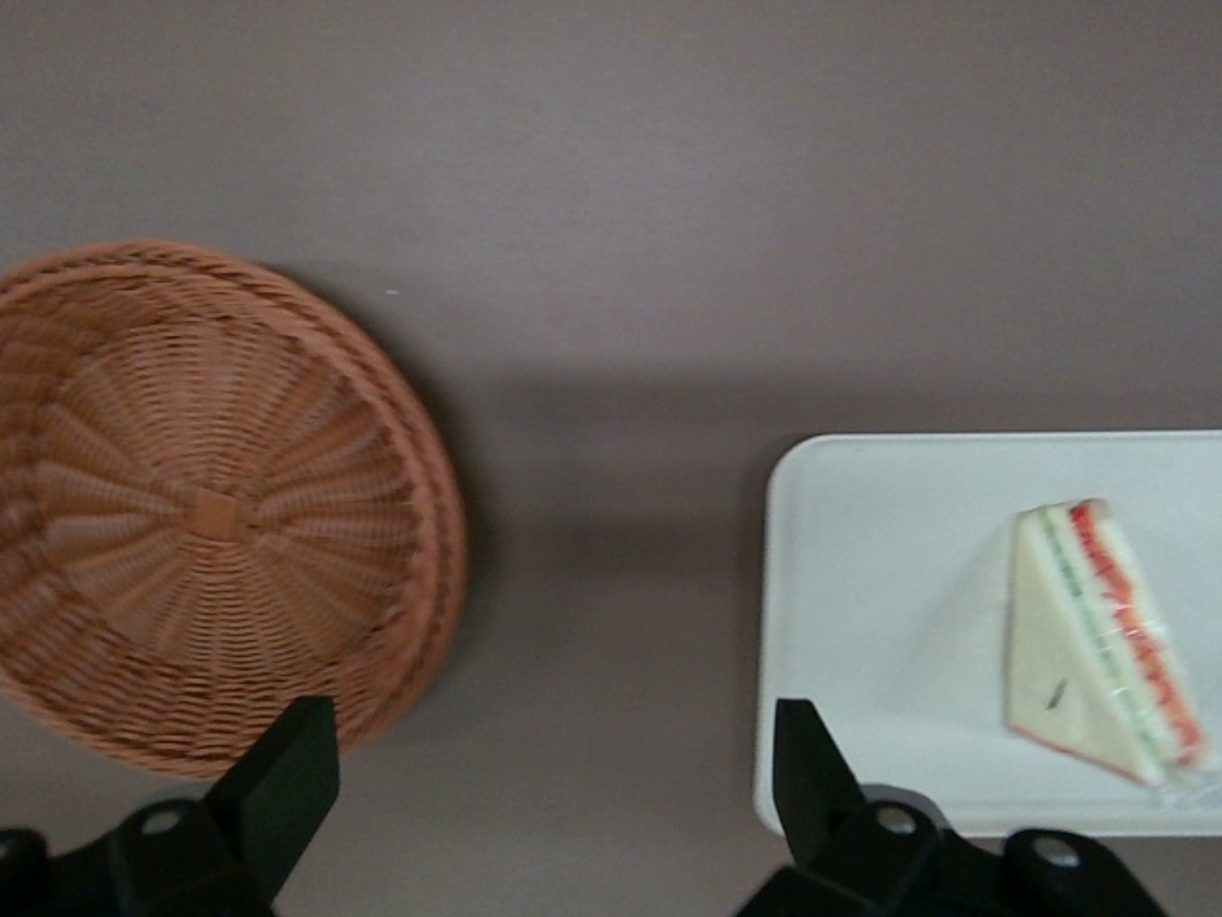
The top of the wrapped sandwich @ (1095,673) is 10 cm above the table.
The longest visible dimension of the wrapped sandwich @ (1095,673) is 14 cm.
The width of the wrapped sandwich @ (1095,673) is 9 cm.
